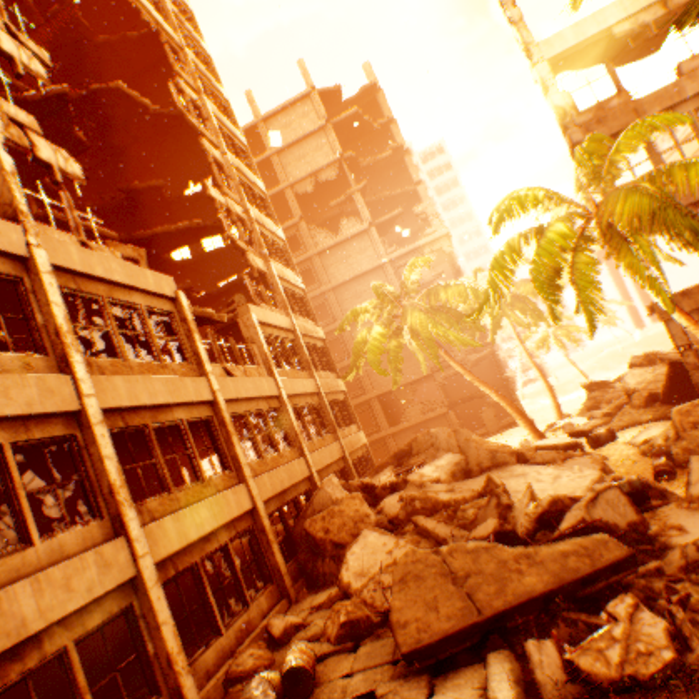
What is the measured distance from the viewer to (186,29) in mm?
29072

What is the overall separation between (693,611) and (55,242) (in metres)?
12.6

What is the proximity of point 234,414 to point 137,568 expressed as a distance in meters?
6.70

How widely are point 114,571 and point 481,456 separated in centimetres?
1161

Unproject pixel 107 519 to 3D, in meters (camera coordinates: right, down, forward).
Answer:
(-4.15, 2.92, 8.84)

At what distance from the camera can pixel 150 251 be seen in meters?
25.2

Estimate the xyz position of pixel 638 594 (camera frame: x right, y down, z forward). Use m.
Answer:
(4.41, 3.77, 8.22)

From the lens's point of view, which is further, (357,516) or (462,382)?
(462,382)

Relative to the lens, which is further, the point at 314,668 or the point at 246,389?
the point at 246,389

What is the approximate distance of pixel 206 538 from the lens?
11.3 meters

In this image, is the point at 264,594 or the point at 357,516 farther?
the point at 357,516

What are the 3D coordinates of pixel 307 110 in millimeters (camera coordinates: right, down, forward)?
(-3516, -19497, 44594)

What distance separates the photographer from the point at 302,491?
17508 mm

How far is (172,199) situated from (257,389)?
1507 centimetres

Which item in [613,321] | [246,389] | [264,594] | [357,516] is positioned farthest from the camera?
[613,321]

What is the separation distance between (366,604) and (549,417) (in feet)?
99.3

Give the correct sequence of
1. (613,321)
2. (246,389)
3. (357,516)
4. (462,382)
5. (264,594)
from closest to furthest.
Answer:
(264,594), (357,516), (246,389), (462,382), (613,321)

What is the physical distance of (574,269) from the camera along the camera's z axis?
1251 centimetres

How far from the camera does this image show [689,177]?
1158 cm

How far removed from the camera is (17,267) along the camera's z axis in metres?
9.39

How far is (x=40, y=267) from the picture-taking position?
381 inches

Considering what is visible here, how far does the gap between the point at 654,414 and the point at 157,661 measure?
18.3 m

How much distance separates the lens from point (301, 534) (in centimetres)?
1530
